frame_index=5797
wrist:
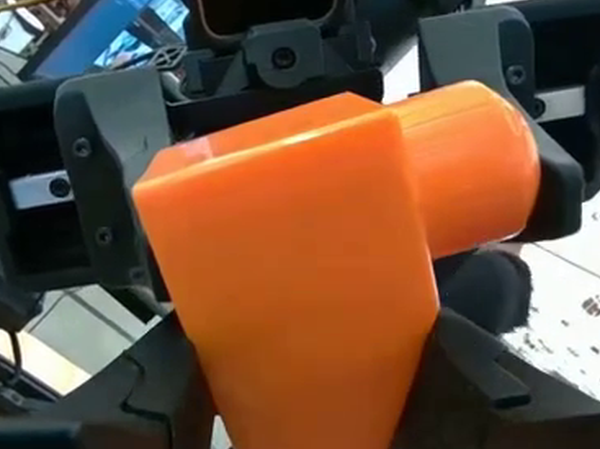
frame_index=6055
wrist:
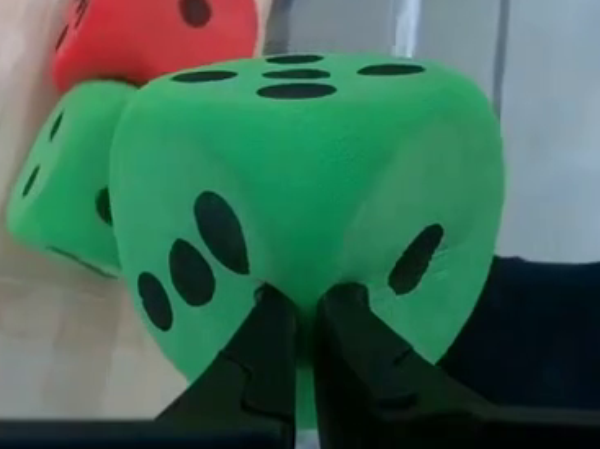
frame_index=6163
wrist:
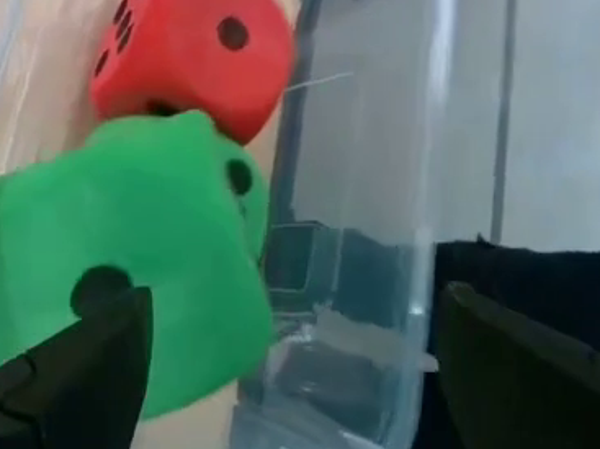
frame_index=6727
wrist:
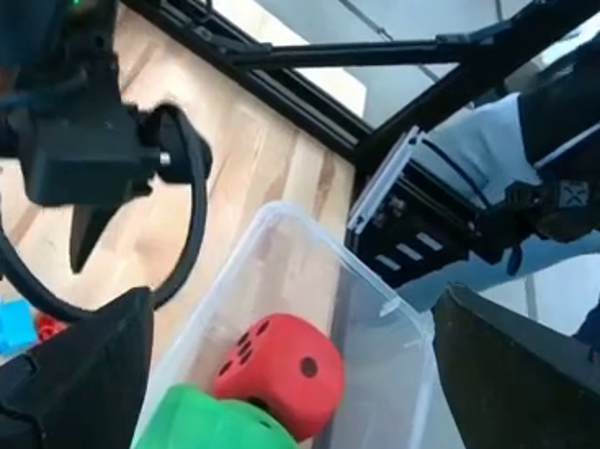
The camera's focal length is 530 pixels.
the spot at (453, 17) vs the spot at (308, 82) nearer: the spot at (308, 82)
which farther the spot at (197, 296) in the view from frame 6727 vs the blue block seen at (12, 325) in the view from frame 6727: the spot at (197, 296) in the view from frame 6727
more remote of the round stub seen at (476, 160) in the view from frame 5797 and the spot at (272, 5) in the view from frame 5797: the spot at (272, 5) in the view from frame 5797
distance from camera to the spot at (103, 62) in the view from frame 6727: 0.255 meters
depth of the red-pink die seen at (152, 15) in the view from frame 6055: 0.232 meters
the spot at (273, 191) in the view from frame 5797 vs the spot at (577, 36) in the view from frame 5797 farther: the spot at (577, 36) in the view from frame 5797
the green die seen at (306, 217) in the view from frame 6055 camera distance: 0.103 meters
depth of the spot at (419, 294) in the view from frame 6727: 0.939 meters
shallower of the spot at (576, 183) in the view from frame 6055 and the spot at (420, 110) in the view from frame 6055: the spot at (420, 110) in the view from frame 6055
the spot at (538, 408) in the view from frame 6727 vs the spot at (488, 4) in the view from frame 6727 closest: the spot at (538, 408) in the view from frame 6727
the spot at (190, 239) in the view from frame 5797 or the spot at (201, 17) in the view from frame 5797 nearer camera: the spot at (190, 239) in the view from frame 5797
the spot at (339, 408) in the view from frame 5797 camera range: 0.087 meters
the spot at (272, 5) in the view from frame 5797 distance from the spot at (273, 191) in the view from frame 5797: 0.108 meters
